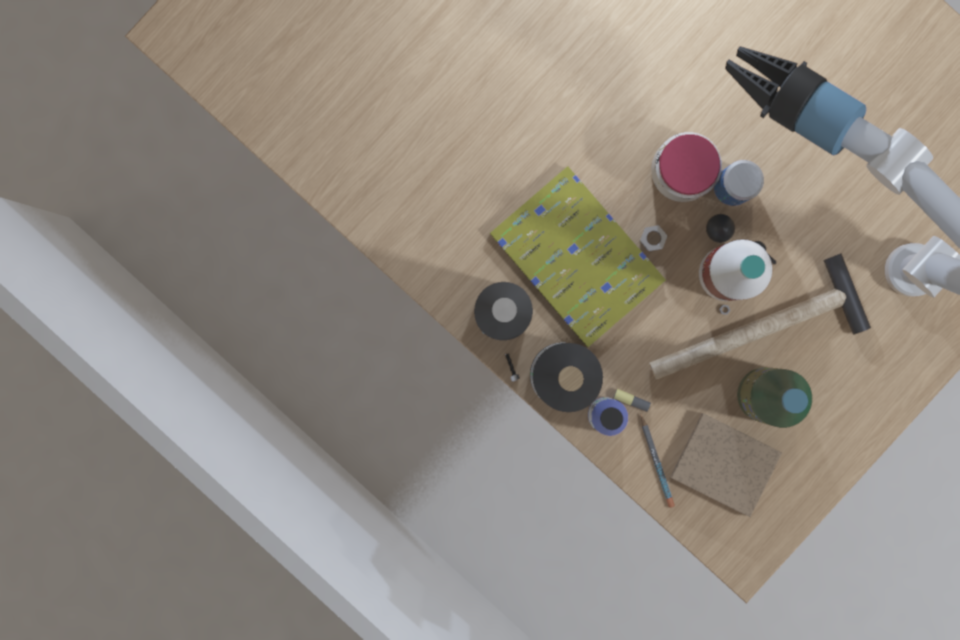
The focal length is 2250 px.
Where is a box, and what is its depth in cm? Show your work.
Position in the image: (726, 464)
Edges: (686, 445), (765, 484)
Size in the image = sqrt((765 - 686)^2 + (484 - 445)^2) = 88 px
Physical size: about 12.0 cm
Depth = focal length * physical size / size in the image = 2250 * 12.0 / 88 = 306.8 cm
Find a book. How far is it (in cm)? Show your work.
Position in the image: (577, 256)
Edges: (529, 200), (626, 313)
Size in the image = sqrt((626 - 529)^2 + (313 - 200)^2) = 149 px
Physical size: about 20.3 cm
Depth = focal length * physical size / size in the image = 2250 * 20.3 / 149 = 306.5 cm
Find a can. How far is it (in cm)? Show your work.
Position in the image: (739, 183)
Edges: (728, 166), (749, 199)
Size in the image = sqrt((749 - 728)^2 + (199 - 166)^2) = 39 px
Physical size: about 5.1 cm
Depth = focal length * physical size / size in the image = 2250 * 5.1 / 39 = 294.2 cm
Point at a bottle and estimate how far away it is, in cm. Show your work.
Position in the image: (775, 396)
Edges: (767, 424), (781, 369)
Size in the image = sqrt((781 - 767)^2 + (424 - 369)^2) = 57 px
Physical size: about 7.3 cm
Depth = focal length * physical size / size in the image = 2250 * 7.3 / 57 = 288.2 cm
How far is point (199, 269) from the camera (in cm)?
379.4
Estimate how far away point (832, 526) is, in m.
3.792
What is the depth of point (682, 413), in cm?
307.7
